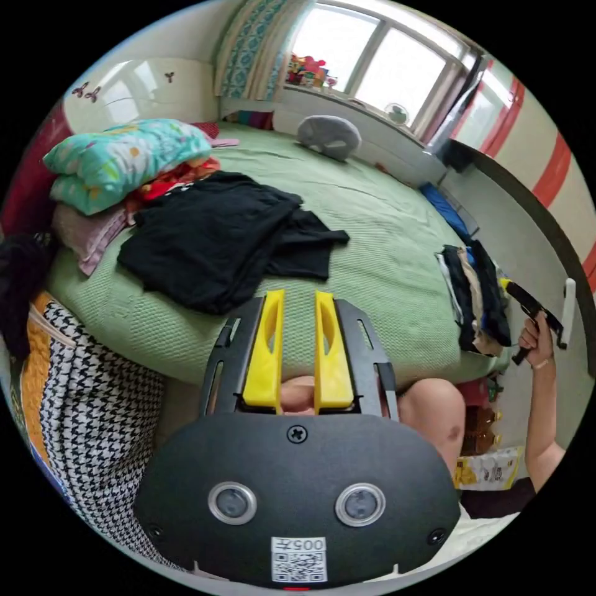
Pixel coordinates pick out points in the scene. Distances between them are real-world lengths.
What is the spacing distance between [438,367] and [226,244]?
590mm

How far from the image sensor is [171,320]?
0.801 ft

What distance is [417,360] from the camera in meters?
0.342

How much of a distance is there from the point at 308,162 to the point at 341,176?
0.188m

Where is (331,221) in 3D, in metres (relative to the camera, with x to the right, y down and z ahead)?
(0.091, -0.230, 0.465)

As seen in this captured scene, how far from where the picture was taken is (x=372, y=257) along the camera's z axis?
0.447 m

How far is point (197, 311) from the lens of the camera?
0.265 meters

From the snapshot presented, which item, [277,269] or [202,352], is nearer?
[202,352]

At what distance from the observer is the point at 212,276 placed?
0.291m

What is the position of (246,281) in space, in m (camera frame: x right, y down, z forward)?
(-0.097, -0.036, 0.304)

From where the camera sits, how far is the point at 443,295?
47.0 centimetres

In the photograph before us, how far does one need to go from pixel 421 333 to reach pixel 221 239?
0.508 meters

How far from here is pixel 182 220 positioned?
314mm

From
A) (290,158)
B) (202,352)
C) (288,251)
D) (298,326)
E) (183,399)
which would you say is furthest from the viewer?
(290,158)

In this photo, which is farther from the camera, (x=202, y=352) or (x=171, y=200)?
(x=171, y=200)

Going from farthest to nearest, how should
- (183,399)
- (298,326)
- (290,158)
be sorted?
(290,158), (183,399), (298,326)

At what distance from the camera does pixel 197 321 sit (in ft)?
0.850

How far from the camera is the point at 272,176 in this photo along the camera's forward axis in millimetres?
536

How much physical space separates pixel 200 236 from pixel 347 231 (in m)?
0.383

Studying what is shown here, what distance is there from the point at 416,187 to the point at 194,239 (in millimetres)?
2029

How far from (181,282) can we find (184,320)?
0.072m

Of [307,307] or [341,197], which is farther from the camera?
[341,197]

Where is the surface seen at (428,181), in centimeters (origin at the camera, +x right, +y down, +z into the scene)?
(131.9, -123.5, 124.2)
